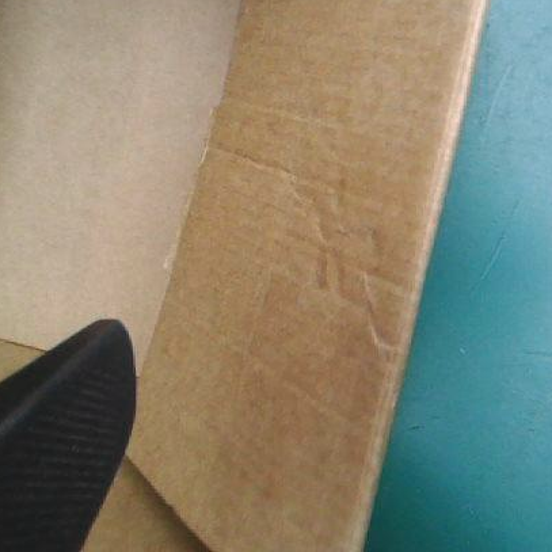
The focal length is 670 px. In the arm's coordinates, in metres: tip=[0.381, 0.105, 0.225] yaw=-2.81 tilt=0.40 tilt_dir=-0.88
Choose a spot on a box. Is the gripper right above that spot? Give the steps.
Box: at (254, 233)
Going straight down, the gripper lands at: (383, 338)
Error right in the image ≈ -0.042 m
Error up in the image ≈ 0.021 m
Image right, in the arm's axes = (cos(yaw), sin(yaw)) = (cos(-2.81), sin(-2.81)) = (-0.946, -0.326)
Image up, in the arm's axes = (-sin(yaw), cos(yaw)) = (0.326, -0.946)
Move = error right * image right + error up * image up = -0.042 * (-0.946, -0.326) + 0.021 * (0.326, -0.946) = (0.047, -0.006) m
Goal = tip + move = (0.381, 0.105) + (0.047, -0.006) = (0.428, 0.099) m
Length of the move = sqrt(0.047^2 + (-0.006)^2) = 0.047 m
Lined up (within 0.02 m)? 0.047 >= 0.02, so no
